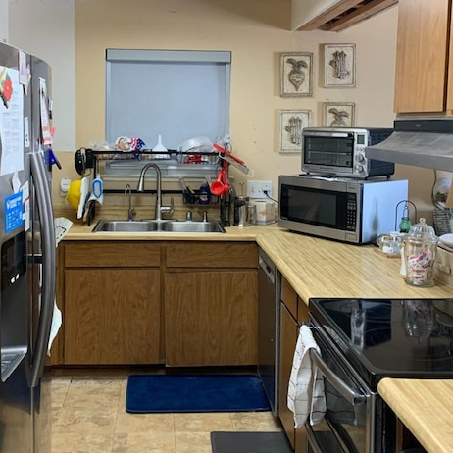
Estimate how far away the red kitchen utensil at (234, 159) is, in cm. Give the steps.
Edges: (212, 145), (252, 174)
Real size ≈ 32.9 cm
Apparent size = √((252 − 212)² + (174 − 145)²) = 49 px
Focal length ≈ 520 px
Distance from the camera = focal length × real size / apparent size = 520 × 32.9 / 49 = 349.1 cm
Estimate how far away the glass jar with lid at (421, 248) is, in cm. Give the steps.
Edges: (422, 218), (417, 287)
Real size ≈ 27.6 cm
Apparent size = √((422 − 417)² + (287 − 218)²) = 69 px
Distance from the camera = focal length × real size / apparent size = 520 × 27.6 / 69 = 208.0 cm
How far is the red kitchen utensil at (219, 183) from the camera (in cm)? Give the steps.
Edges: (221, 167), (221, 197)
Real size ≈ 19.4 cm
Apparent size = 197 − 167 = 30 px
Distance from the camera = focal length × real size / apparent size = 520 × 19.4 / 30 = 336.3 cm
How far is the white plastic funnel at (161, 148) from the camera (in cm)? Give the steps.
Edges: (159, 134), (166, 159)
Real size ≈ 17.5 cm
Apparent size = √((166 − 159)² + (159 − 134)²) = 26 px
Distance from the camera = focal length × real size / apparent size = 520 × 17.5 / 26 = 350.0 cm
